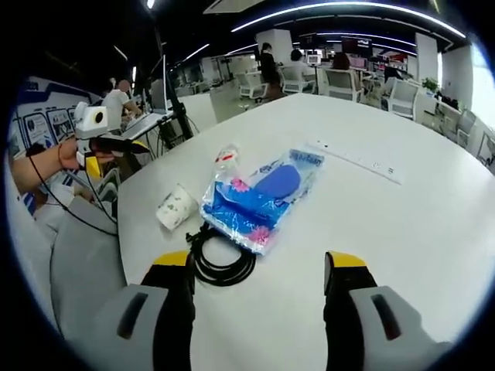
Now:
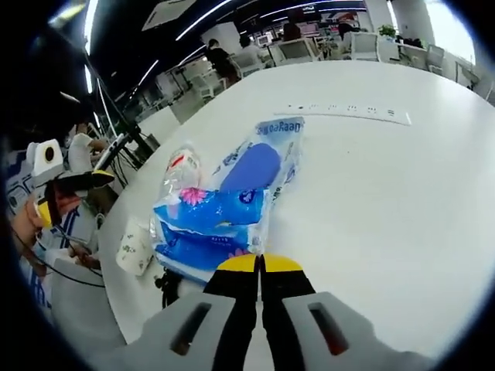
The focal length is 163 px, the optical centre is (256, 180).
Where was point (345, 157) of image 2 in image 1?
[342, 193]
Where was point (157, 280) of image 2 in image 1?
[188, 235]
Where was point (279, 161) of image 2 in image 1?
[299, 182]
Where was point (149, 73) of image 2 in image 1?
[196, 54]
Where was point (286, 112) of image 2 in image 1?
[314, 146]
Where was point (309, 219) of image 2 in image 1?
[307, 223]
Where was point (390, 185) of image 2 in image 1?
[365, 220]
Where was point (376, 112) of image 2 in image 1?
[379, 167]
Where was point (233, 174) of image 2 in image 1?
[265, 180]
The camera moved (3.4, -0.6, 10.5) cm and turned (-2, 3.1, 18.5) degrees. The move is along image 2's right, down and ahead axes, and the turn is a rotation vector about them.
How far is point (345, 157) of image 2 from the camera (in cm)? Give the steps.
Match in image 1: (342, 193)
Lens distortion: too large to triangulate
Estimated depth ≈ 19.6 cm
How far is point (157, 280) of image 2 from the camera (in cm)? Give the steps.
Match in image 1: (188, 235)
Lens distortion: too large to triangulate
Estimated depth ≈ 15.8 cm
